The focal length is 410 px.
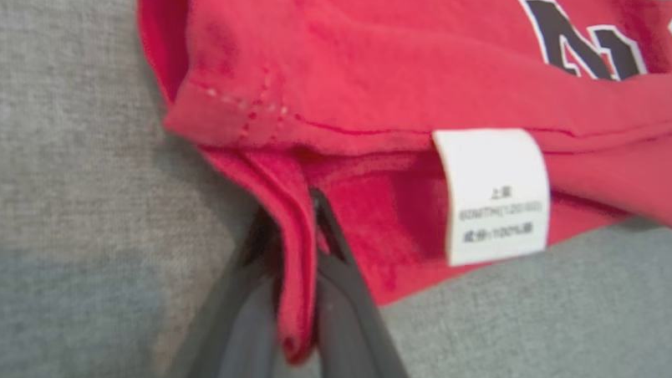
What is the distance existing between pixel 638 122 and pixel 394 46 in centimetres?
10.7

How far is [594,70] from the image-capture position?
0.173 metres

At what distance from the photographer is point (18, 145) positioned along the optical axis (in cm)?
6.8

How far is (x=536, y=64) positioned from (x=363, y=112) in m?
0.070

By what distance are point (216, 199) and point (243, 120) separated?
2.5 centimetres

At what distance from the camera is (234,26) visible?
64mm

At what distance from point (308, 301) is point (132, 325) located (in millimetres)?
33

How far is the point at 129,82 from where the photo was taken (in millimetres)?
81

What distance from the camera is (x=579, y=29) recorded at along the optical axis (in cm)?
17.8

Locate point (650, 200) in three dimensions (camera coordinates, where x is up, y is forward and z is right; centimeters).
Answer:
(-0.4, 15.2, 11.2)

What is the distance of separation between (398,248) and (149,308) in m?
0.060

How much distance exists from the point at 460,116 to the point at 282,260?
0.057 m

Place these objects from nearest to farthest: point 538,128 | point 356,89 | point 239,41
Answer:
point 239,41 < point 356,89 < point 538,128

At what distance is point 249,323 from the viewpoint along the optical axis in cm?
6.6

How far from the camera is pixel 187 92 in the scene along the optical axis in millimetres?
66

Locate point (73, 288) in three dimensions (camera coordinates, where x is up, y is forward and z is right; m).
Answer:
(-0.018, 0.070, -0.047)

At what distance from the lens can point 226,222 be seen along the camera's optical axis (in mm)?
88

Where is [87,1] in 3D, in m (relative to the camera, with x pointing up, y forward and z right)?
(0.039, 0.079, -0.052)

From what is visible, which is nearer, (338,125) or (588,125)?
(338,125)

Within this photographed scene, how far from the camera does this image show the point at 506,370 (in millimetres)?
132

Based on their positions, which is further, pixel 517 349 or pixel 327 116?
pixel 517 349

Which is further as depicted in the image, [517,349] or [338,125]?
[517,349]

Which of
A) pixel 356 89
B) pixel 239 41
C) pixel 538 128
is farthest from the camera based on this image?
pixel 538 128
